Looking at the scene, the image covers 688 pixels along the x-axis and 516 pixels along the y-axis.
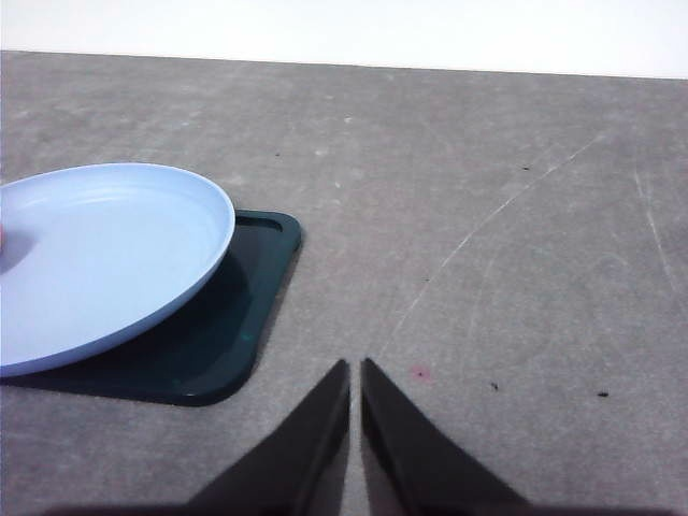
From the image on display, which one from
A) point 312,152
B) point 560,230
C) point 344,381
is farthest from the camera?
point 312,152

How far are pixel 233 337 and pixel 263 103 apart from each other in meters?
0.367

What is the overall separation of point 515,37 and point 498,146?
0.832 ft

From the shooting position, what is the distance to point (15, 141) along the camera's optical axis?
1.527ft

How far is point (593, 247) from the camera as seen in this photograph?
0.344 meters

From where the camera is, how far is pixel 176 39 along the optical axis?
2.240 ft

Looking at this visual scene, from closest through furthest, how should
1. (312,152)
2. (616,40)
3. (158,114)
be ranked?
(312,152)
(158,114)
(616,40)

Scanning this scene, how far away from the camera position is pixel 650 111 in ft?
1.828

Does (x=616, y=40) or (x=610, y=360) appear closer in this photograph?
(x=610, y=360)

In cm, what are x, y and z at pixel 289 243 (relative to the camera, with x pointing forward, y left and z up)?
(32.7, 4.3, 0.9)

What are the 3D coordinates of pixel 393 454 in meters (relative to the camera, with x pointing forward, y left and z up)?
(0.078, -0.006, -0.032)

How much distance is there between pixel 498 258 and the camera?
0.332 m

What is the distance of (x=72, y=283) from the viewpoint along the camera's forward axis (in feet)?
0.961

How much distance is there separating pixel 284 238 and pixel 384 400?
0.243 m

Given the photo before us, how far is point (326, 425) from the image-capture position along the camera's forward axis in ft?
0.287

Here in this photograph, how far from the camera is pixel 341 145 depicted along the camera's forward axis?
0.471 meters

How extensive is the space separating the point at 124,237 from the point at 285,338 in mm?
142

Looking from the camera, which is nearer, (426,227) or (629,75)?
(426,227)

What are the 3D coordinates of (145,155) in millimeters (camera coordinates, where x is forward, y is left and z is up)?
(447, 190, 93)

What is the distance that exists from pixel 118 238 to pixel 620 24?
639mm

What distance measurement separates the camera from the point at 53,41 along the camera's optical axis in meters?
0.701

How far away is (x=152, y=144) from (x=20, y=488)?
1.104 feet

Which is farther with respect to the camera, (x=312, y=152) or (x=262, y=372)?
(x=312, y=152)
